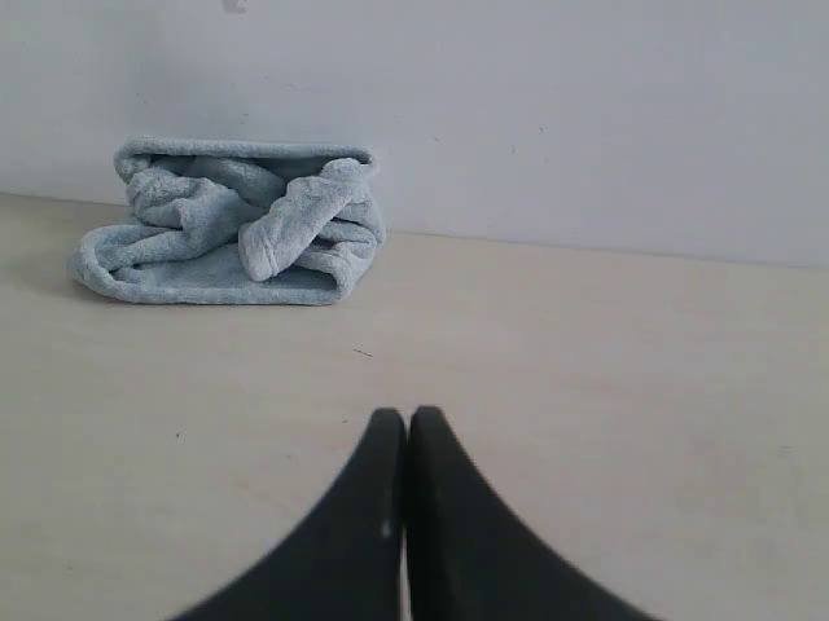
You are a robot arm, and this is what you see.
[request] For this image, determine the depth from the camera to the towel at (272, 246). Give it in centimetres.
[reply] Around 54.9 cm
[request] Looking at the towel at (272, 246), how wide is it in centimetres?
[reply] Around 25.4 cm
